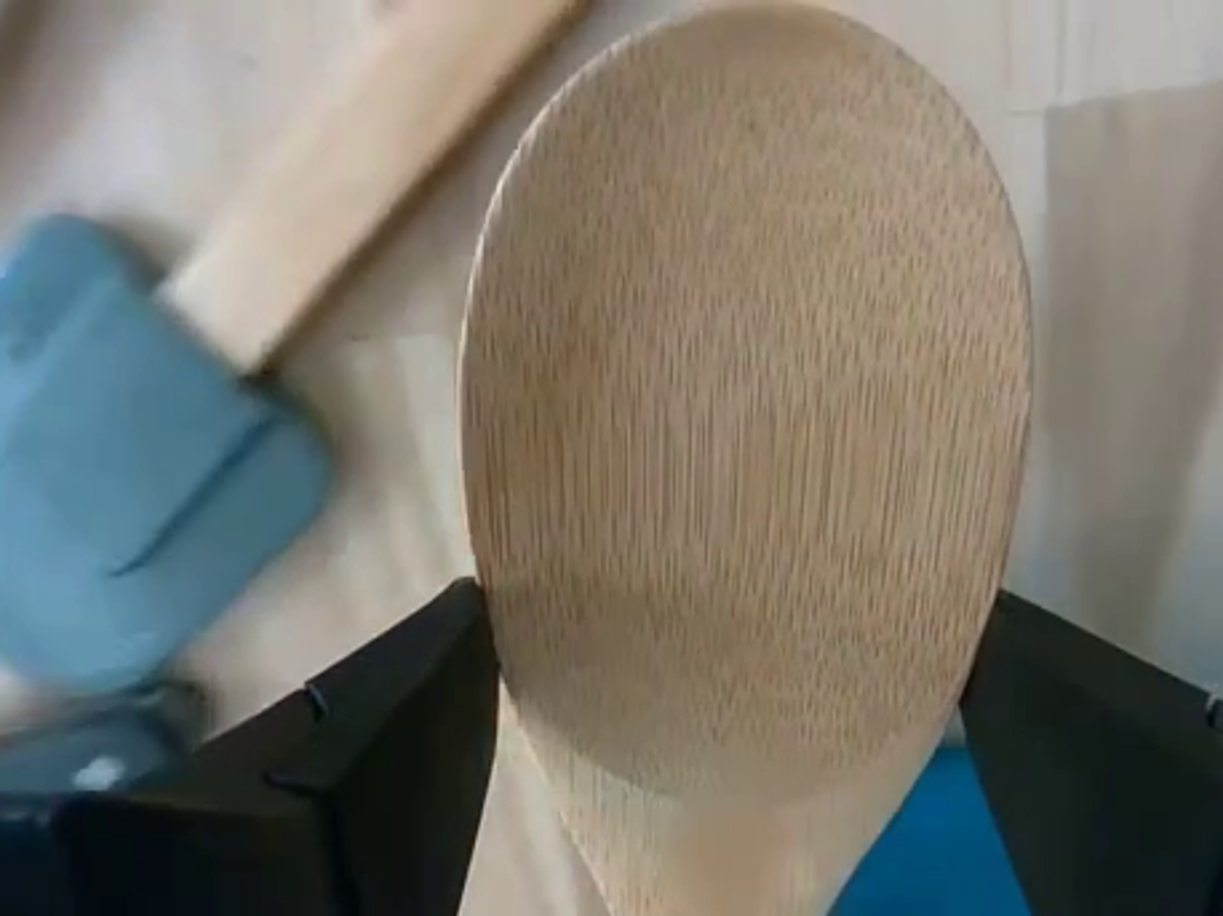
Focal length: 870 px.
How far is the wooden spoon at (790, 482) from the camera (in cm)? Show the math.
Physical span ≈ 5.5 cm
Edge pixels: (465, 482), (1021, 482)
Span in pixels = 1021 - 465 = 556 px
Distance from the camera = focal length × physical span / span in pixels = 870 × 5.5 / 556 = 8.6 cm
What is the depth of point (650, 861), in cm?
10.2
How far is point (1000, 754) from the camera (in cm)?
9.2
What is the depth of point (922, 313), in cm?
8.1
